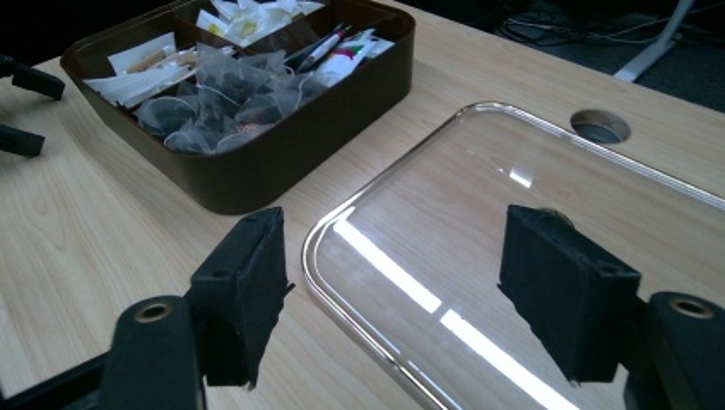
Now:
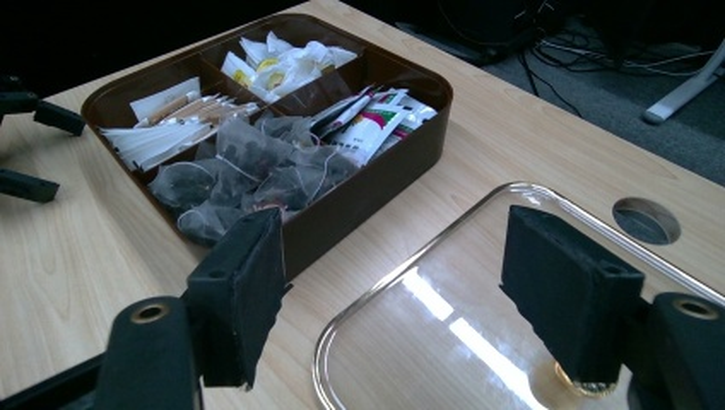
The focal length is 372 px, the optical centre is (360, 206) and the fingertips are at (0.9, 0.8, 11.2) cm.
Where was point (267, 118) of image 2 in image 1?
[242, 58]
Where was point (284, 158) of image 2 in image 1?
[261, 85]
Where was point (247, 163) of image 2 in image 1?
[227, 89]
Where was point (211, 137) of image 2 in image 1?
[190, 77]
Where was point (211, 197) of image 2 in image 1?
[195, 123]
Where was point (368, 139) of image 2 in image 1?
[340, 69]
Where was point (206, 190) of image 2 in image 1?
[189, 121]
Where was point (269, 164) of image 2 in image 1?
[247, 91]
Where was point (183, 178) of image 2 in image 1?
[166, 110]
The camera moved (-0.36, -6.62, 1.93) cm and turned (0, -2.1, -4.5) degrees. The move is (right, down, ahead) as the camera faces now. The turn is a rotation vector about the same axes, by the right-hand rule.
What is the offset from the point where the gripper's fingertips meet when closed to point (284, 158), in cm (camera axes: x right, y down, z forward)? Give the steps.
Same point in image 1: (261, 85)
Lens distortion: small
Without the rotation = (261, 85) rotated by (0, 2.1, 4.5) degrees = (285, 79)
Parallax in y = 79 - 158 = -79 px
Pixels from centre = 79 - 206 = -127 px
Depth = (focal length · move down - pixels from centre · move ahead) / parallax = (372 · (-6.62) - (-127) · 1.93) / (-79) = (-2462.64 - (-245.11)) / (-79) = -2217.53 / (-79) = 28.1 cm
Right of the camera = (x - centre x) · depth / focal length = (284 - 360) · 28.1 / 372 = -5.7 cm
Down from the camera = (y - centre y) · depth / focal length = (158 - 206) · 28.1 / 372 = -3.6 cm
Offset = (right, down, depth) - fingertips = (-5.7, -3.6, 28.1) - (0.9, 0.8, 11.2) = (-6.6, -4.4, 16.9) cm
If I closed now, would that point be between the fingertips? no
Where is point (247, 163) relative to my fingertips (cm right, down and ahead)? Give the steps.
Same point in image 1: (227, 89)
Lens distortion: small
Without the rotation = (227, 89) rotated by (0, 2.1, 4.5) degrees = (252, 81)
Parallax in y = 81 - 163 = -82 px
Pixels from centre = 81 - 206 = -125 px
Depth = (focal length · move down - pixels from centre · move ahead) / parallax = (372 · (-6.62) - (-125) · 1.93) / (-82) = (-2462.64 - (-241.25)) / (-82) = -2221.39 / (-82) = 27.1 cm
Right of the camera = (x - centre x) · depth / focal length = (247 - 360) · 27.1 / 372 = -8.2 cm
Down from the camera = (y - centre y) · depth / focal length = (163 - 206) · 27.1 / 372 = -3.1 cm
Offset = (right, down, depth) - fingertips = (-8.2, -3.1, 27.1) - (0.9, 0.8, 11.2) = (-9.1, -3.9, 15.9) cm
If I closed now, would that point be between the fingertips? no
